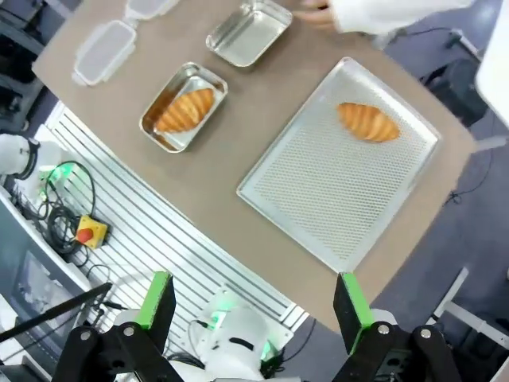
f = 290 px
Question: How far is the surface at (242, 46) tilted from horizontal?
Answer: 1°

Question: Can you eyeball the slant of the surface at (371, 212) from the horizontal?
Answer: 0°

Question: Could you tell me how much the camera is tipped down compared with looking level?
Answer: 86°

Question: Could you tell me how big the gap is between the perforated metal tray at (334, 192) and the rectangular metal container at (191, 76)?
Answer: 14.2 centimetres

